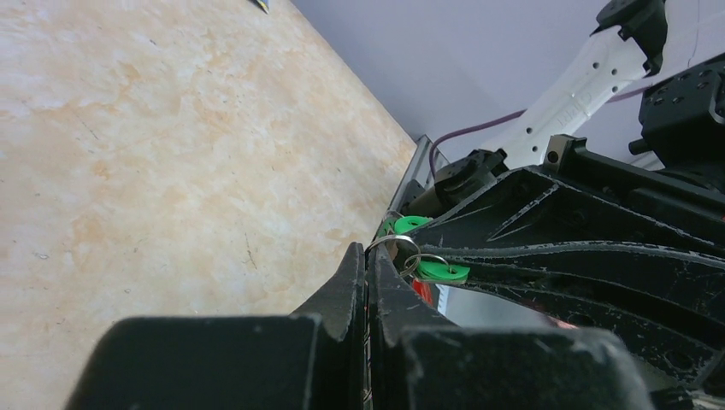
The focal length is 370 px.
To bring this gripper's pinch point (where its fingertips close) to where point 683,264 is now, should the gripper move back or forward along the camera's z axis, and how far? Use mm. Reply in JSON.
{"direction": "back", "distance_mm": 22}

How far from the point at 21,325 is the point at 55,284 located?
0.025 metres

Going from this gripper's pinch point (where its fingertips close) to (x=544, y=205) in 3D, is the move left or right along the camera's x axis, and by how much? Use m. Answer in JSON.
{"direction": "right", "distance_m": 0.081}

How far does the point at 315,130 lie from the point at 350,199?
10.7 centimetres

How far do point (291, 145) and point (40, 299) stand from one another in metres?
0.276

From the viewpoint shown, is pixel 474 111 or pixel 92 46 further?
pixel 474 111

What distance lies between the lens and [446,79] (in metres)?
0.704

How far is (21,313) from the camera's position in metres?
0.184

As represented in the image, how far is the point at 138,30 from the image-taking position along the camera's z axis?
0.350 metres

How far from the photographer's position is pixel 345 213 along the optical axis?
43.3 centimetres

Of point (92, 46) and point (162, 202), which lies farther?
point (92, 46)

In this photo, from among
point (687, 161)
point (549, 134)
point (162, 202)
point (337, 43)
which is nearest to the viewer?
point (687, 161)

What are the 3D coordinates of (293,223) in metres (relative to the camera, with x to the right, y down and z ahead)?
(-0.073, 0.018, 0.361)

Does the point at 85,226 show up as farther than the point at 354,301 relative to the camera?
Yes

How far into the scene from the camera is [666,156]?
0.770 feet

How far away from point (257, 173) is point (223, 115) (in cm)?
7.1

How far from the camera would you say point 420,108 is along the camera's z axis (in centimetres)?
74.5

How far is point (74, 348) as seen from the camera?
19.2cm

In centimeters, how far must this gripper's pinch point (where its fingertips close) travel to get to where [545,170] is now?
10.3

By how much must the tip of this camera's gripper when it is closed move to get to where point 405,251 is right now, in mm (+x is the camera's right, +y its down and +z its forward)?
(15, 0, 4)

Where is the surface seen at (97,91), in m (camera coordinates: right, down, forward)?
(-0.209, -0.088, 0.282)

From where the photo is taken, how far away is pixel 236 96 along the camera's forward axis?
1.319 ft

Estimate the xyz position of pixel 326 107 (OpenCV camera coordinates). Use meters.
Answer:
(-0.062, -0.143, 0.540)

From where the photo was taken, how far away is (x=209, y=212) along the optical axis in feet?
0.978

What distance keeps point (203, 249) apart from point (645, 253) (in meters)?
0.266

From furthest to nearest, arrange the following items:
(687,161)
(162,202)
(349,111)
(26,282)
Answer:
(349,111) > (162,202) > (687,161) > (26,282)

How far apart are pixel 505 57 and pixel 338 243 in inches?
19.33
